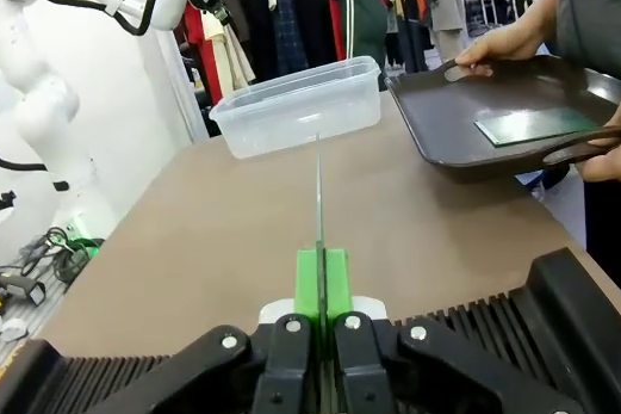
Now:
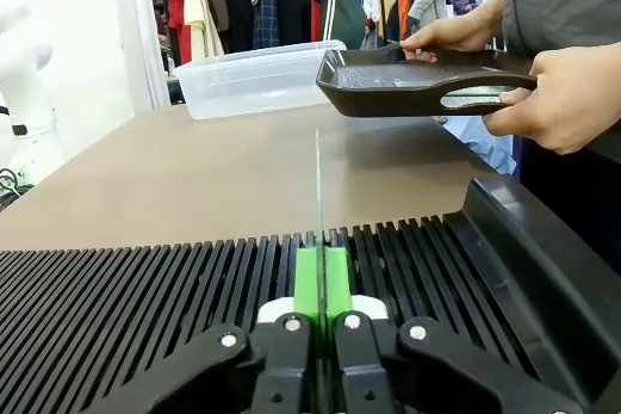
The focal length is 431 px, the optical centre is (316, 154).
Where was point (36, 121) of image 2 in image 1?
[76, 175]
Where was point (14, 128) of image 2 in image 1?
[55, 184]
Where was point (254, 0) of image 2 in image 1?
[271, 6]
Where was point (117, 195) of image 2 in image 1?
[182, 270]
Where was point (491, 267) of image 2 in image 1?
[555, 351]
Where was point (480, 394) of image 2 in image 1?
on the gripper
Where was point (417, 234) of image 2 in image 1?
[486, 315]
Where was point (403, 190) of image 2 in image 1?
[464, 248]
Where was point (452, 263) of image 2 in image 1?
[520, 348]
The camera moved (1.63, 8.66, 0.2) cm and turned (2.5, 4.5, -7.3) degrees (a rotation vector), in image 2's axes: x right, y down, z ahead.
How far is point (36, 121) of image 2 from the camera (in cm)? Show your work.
Match in image 1: (76, 175)
Lens distortion: too large to triangulate
Depth by eye ≈ 83.7 cm
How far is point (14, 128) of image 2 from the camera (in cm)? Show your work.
Match in image 1: (55, 184)
Lens distortion: too large to triangulate
Depth by eye ≈ 82.8 cm
